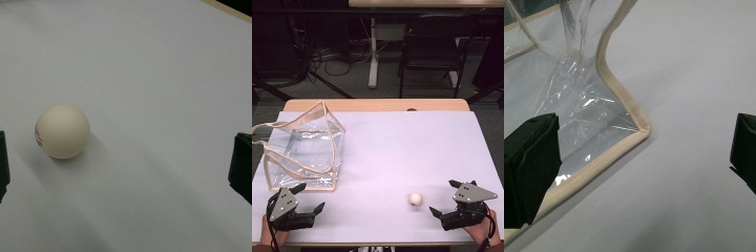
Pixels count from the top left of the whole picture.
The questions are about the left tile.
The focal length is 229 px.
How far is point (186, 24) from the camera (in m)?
0.343
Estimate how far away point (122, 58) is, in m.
0.268
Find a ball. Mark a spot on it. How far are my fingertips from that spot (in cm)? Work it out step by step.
Where the fingertips would meet: at (117, 139), depth ≈ 11.2 cm
Ball: at (63, 130), depth ≈ 15.2 cm
Ahead = object depth - fingertip depth = 15.2 - 11.2 = 4.0 cm
Right of the fingertips ≈ -3.3 cm
Down from the fingertips ≈ -0.3 cm
Total distance = sqrt(ahead^2 + right^2 + down^2) = sqrt(4.0^2 + (-3.3)^2 + (-0.3)^2) = 5.2 cm
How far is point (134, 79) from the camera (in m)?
0.247
